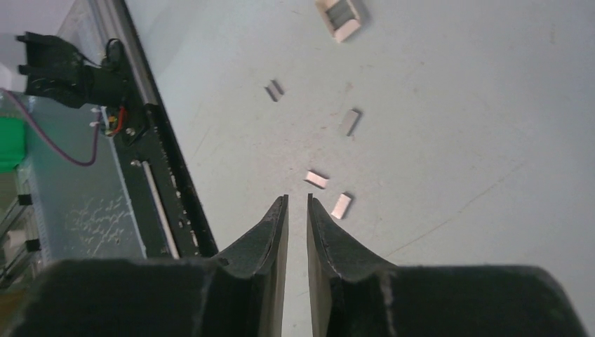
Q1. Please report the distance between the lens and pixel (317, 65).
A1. 34.9 cm

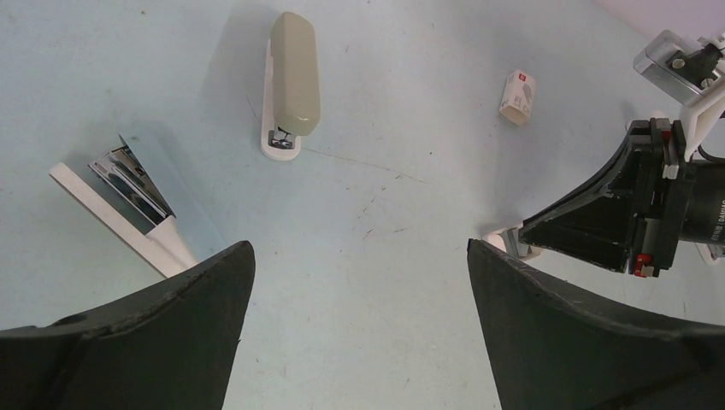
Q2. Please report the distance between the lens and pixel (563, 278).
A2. 37.5 cm

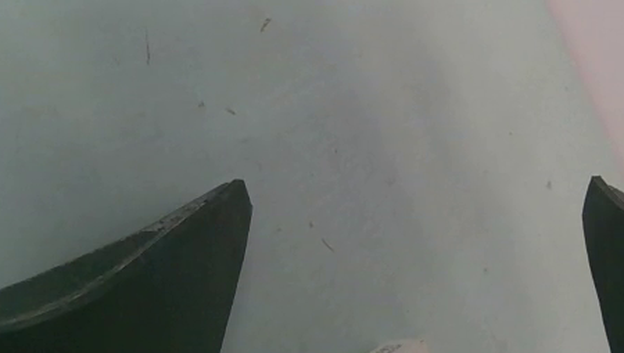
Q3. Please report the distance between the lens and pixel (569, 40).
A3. 33.2 cm

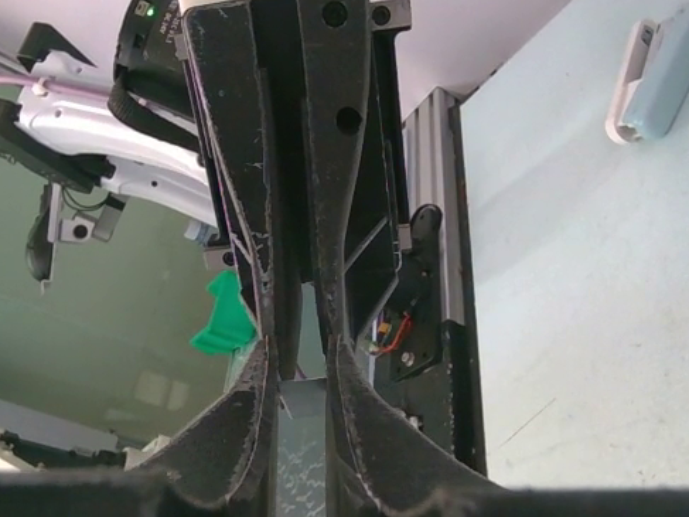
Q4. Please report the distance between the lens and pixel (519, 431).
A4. 46.8 cm

